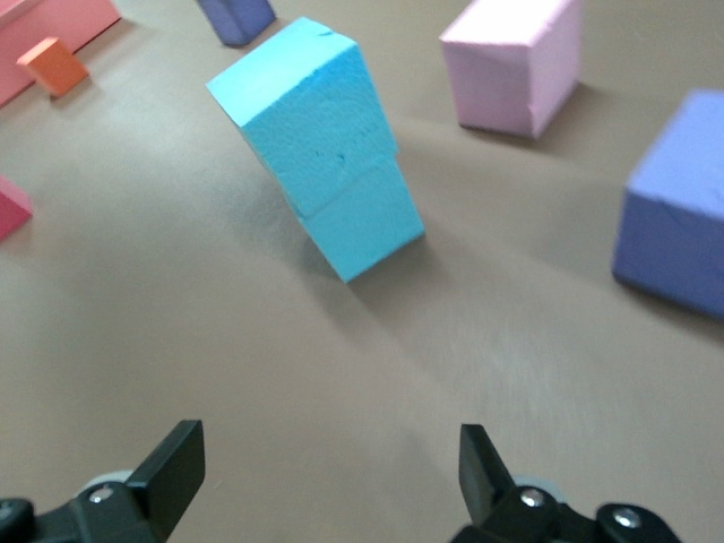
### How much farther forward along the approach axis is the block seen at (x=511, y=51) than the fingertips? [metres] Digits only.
0.104

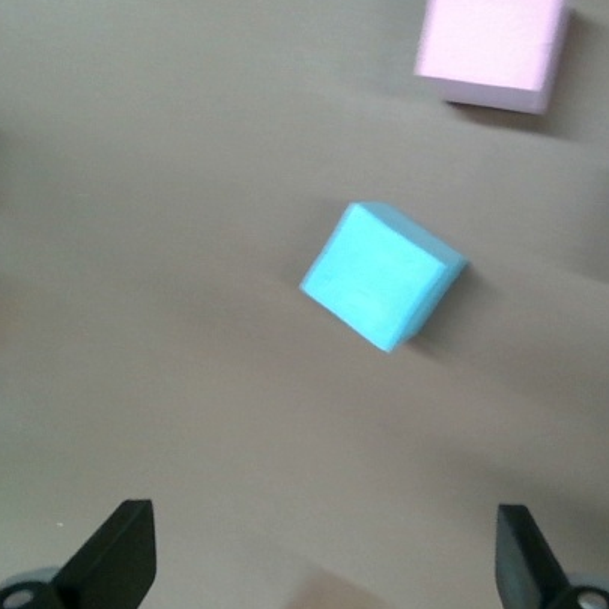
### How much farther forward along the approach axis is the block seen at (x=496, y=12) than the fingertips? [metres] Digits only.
0.137

